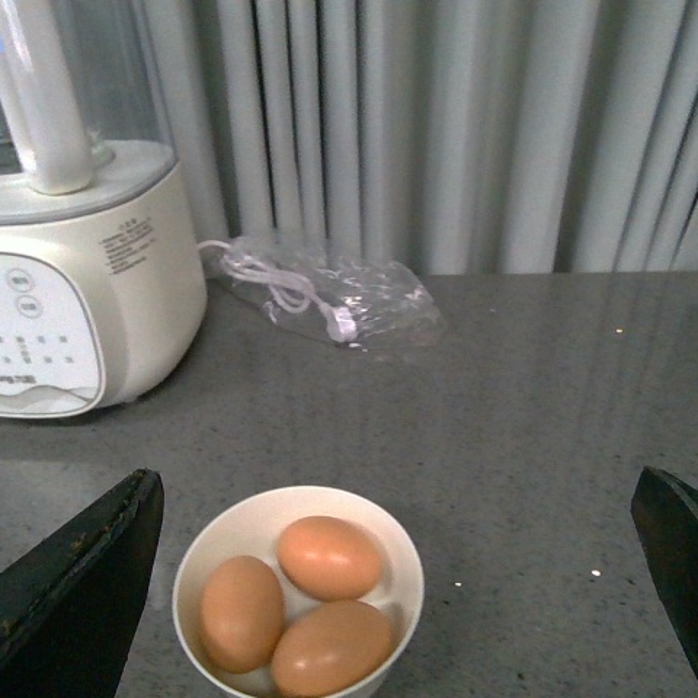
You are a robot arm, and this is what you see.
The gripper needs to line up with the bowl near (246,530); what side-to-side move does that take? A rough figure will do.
6 cm to the left
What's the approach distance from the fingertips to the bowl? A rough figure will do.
15 cm
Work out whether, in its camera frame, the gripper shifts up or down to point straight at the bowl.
Down
